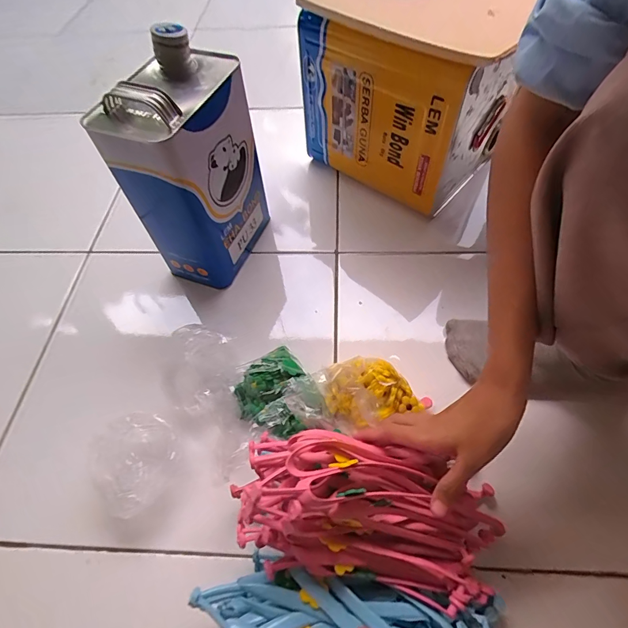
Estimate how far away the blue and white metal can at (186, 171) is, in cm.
47.1
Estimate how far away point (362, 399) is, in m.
0.41
